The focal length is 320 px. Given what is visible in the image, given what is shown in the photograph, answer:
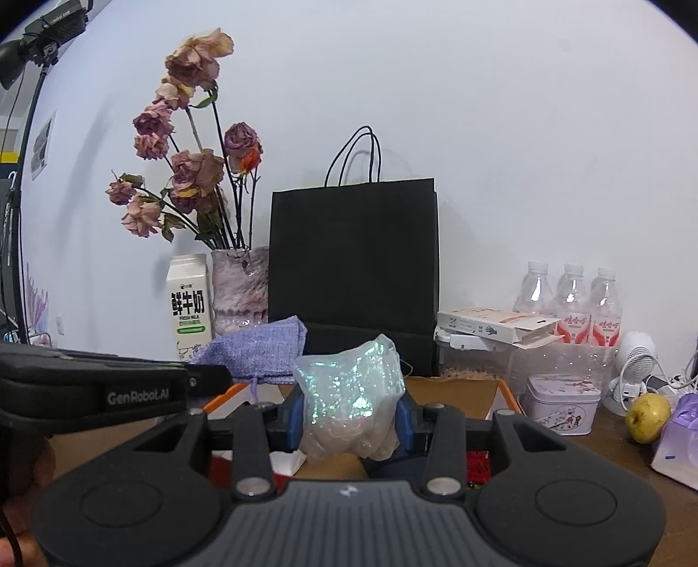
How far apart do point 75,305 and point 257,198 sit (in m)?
1.037

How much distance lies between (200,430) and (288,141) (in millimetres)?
603

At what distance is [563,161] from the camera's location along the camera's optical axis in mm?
399

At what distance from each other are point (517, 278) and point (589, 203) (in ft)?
0.613

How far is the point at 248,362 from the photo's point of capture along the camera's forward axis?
191 millimetres

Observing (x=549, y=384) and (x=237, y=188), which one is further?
(x=237, y=188)

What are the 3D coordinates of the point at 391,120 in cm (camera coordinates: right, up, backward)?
(7.2, 33.4, -48.3)

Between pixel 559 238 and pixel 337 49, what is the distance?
1.768ft

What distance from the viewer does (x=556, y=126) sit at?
0.388 metres

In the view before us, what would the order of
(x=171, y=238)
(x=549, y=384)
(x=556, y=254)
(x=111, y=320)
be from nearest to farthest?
(x=549, y=384) < (x=556, y=254) < (x=171, y=238) < (x=111, y=320)

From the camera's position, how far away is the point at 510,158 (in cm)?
43.1

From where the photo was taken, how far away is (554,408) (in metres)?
0.349

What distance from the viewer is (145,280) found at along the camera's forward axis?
0.762m

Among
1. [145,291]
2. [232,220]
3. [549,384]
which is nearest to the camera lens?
[549,384]

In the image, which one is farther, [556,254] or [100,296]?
[100,296]

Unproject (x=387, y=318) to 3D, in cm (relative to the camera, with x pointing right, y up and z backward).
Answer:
(5.0, -0.5, -43.2)

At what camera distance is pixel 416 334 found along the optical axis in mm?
420

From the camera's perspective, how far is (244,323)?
1.666 ft

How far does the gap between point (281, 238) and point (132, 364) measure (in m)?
0.398

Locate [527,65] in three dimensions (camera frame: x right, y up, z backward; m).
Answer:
(0.311, 0.436, -0.374)

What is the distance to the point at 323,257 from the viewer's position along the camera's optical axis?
0.454 m

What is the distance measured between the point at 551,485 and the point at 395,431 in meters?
0.078

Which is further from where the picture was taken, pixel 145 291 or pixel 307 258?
pixel 145 291
